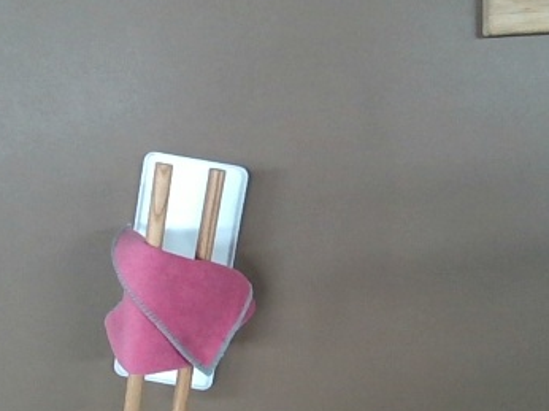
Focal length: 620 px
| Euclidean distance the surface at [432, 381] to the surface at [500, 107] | 11 in |
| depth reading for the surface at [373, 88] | 24 in |
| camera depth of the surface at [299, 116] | 24 in |
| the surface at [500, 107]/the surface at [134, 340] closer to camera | The surface at [134, 340] |
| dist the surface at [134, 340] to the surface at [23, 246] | 8 in |
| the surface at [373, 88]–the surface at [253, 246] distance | 8 in |
